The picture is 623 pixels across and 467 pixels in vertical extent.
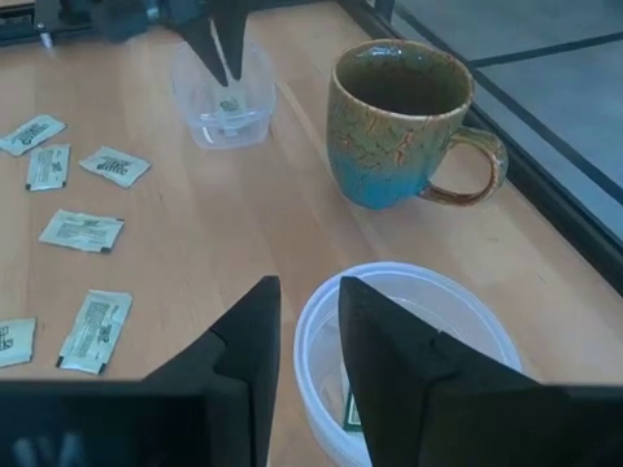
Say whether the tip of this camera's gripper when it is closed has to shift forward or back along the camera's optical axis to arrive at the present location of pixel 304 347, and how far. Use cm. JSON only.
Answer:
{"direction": "forward", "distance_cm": 9.3}

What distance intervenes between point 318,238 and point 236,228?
69 millimetres

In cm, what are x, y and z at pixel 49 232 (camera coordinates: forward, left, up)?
(33.2, 22.0, 0.1)

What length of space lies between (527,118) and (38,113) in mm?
2071

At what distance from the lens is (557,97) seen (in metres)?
2.140

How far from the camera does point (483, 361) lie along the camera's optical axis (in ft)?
0.223

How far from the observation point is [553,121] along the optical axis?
6.610ft

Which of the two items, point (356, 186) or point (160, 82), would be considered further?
point (160, 82)

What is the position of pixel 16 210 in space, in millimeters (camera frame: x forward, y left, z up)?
(344, 260, 20)

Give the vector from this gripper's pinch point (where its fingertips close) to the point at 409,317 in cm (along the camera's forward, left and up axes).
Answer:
(-2.5, -2.0, 0.2)

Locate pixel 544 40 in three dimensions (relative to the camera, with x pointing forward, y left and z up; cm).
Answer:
(249.3, -129.9, 108.4)

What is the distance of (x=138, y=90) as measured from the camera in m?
0.468

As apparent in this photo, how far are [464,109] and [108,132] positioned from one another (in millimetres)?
338

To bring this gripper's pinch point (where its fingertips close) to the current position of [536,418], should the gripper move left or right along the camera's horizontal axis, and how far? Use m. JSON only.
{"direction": "right", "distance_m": 0.023}

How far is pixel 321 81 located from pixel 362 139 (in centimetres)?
22.8

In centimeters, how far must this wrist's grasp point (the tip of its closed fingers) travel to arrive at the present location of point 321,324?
11.6

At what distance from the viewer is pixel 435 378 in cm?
6.2

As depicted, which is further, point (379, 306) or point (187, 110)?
point (187, 110)

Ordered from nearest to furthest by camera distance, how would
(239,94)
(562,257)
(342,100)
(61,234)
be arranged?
(342,100) < (61,234) < (562,257) < (239,94)

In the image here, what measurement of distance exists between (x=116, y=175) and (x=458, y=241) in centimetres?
31.2

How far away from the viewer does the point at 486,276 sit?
0.345 meters

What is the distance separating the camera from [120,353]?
0.276 m

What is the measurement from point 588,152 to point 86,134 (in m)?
2.040

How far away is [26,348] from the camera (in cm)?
27.0

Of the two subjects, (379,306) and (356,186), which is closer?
(379,306)

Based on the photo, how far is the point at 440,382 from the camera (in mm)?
62

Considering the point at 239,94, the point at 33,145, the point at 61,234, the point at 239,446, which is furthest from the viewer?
the point at 239,94
